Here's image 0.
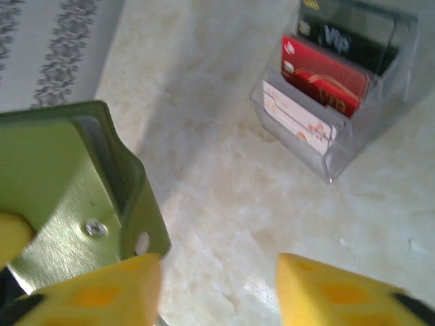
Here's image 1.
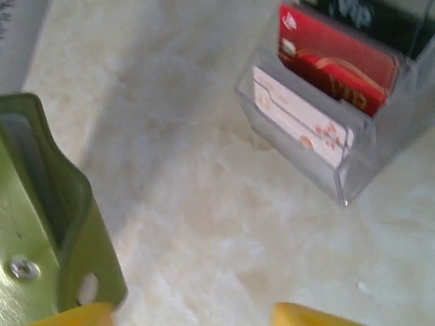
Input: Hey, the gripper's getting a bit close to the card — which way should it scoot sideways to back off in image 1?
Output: left
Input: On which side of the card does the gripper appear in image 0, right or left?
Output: left
